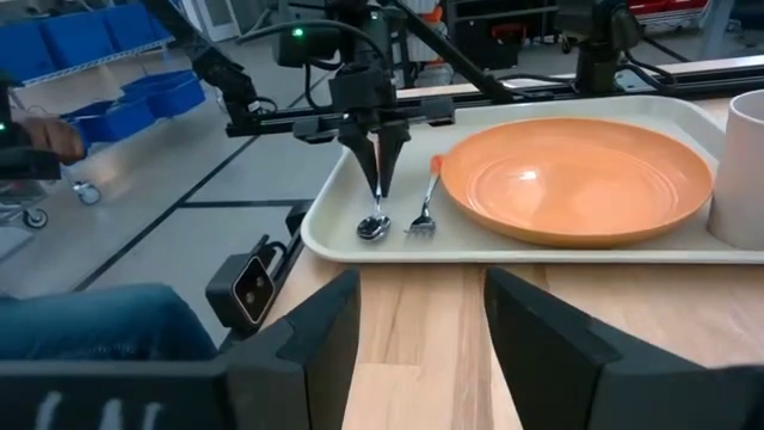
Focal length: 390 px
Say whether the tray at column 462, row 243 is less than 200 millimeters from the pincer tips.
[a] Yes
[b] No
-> [b]
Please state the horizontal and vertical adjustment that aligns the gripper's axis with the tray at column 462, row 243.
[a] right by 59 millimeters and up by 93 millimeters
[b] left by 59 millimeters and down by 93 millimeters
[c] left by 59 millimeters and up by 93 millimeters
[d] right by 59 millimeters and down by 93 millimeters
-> [d]
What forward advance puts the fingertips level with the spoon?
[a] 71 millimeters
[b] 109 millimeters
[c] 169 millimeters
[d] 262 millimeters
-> [d]
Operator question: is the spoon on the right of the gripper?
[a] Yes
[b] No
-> [b]
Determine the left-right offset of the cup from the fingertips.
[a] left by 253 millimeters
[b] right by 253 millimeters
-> [b]
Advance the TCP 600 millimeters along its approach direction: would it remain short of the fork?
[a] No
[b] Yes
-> [a]
